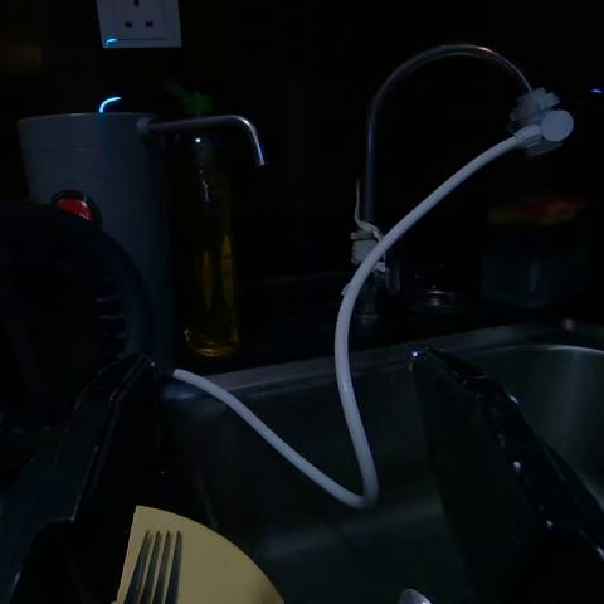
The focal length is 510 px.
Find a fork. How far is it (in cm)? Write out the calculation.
Location: (152, 565)
Edge pixels: (134, 565), (179, 570)
Apparent span = sqrt((179 - 134)**2 + (570 - 565)**2) = 45 px
Physical span ~ 2.2 cm
Depth = focal length * physical span / apparent span = 510 * 2.2 / 45 = 24.9 cm
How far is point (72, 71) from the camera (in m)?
0.513
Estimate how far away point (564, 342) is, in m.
0.599
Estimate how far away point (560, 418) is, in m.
0.594
